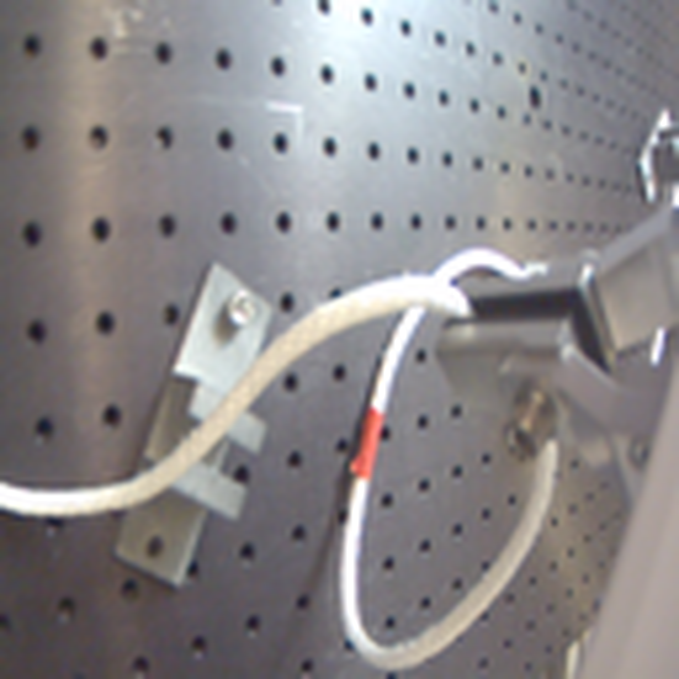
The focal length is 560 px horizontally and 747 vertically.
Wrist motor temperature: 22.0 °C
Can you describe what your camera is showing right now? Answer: I see pale cables running in front of a metal panel full of small holes, with a metal bracket on the panel and some metal hardware on the right.
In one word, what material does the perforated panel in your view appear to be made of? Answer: Metal
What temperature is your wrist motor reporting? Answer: My wrist motor is reporting 22.0 °C.
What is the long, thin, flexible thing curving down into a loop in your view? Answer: A white cable
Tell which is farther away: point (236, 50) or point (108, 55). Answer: point (236, 50)
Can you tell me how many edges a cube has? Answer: A cube has twelve edges.
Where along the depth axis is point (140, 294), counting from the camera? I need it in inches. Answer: about 7.5 inches
